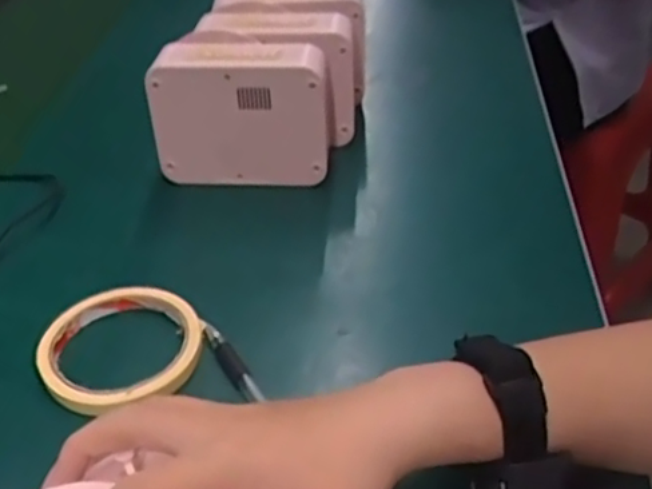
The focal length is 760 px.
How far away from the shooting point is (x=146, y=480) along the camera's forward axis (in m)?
0.314

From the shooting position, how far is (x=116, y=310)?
0.482 m

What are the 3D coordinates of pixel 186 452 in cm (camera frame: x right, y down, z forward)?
(-5.8, 8.6, 31.8)

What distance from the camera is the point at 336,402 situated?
0.343 m

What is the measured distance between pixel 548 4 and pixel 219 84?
0.694 meters

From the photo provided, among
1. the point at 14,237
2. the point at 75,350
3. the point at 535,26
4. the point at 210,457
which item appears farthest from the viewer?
the point at 535,26

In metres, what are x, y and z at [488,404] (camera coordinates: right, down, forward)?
(0.072, 0.070, 0.337)

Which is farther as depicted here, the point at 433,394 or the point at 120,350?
the point at 120,350

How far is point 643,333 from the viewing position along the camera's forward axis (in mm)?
394

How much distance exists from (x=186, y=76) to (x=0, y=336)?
0.214 m

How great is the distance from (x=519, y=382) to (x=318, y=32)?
33.0cm

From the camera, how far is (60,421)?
423mm

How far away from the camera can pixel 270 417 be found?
339mm

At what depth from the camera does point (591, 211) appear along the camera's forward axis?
4.318 ft

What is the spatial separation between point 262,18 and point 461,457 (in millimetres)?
388

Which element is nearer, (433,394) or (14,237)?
(433,394)

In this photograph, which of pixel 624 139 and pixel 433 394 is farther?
pixel 624 139

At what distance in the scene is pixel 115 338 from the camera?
1.582 feet

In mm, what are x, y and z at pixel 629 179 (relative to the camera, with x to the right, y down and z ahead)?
(536, -114, 1349)

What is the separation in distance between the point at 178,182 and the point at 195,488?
32.3 cm

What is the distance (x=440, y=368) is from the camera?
0.362 m

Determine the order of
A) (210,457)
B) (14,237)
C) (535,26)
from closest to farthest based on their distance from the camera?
(210,457) → (14,237) → (535,26)

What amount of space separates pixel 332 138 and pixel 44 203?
227mm
